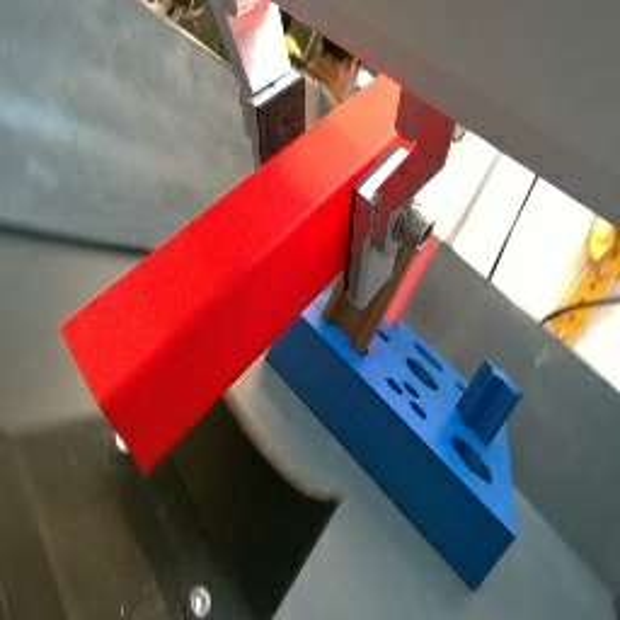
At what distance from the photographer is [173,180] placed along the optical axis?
401 millimetres

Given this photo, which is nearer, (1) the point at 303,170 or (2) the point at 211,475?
(1) the point at 303,170

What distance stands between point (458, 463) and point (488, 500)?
0.093ft

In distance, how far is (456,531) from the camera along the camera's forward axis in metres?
0.298

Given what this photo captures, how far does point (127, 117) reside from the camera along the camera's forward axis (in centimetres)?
36.5

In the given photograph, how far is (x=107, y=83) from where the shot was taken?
35.2cm

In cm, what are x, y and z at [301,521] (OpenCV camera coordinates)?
(-0.1, 6.9, 16.4)

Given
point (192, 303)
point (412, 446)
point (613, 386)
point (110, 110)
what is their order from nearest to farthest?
point (192, 303), point (412, 446), point (110, 110), point (613, 386)

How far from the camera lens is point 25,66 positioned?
0.297m

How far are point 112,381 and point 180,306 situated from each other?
0.79 inches

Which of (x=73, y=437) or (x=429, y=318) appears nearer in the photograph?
(x=73, y=437)

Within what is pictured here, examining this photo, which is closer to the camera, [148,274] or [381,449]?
[148,274]

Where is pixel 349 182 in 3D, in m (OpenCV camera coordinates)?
(0.014, -0.029, 0.116)

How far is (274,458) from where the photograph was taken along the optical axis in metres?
0.175

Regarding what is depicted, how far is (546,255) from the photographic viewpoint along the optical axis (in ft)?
1.844

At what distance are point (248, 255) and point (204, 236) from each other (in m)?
0.014

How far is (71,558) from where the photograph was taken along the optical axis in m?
0.153

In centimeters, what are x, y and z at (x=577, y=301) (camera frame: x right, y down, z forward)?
(38.1, -0.9, 52.0)

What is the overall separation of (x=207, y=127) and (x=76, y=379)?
0.302 metres

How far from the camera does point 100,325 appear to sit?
9.2cm

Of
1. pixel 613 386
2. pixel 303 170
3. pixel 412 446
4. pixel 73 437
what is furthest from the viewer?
pixel 613 386

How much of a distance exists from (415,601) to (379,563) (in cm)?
3.0

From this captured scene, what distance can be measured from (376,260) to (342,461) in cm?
22.0
